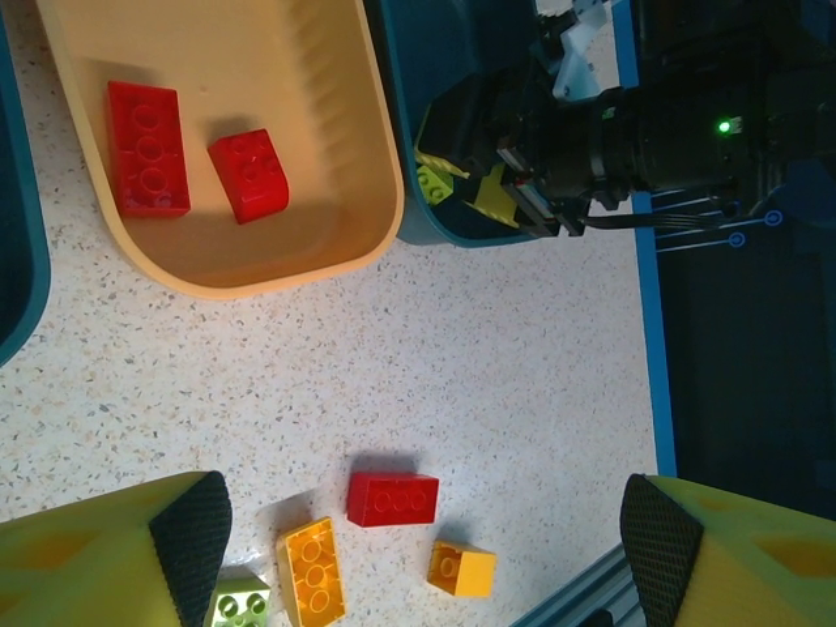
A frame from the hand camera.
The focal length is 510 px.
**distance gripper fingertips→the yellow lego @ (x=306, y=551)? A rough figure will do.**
25 cm.

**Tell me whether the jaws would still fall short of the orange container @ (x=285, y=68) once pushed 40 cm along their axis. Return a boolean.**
False

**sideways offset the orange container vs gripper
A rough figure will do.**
9 cm left.

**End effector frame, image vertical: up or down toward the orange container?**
Up.

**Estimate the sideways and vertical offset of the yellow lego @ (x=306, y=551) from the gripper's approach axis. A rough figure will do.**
7 cm left and 20 cm down.

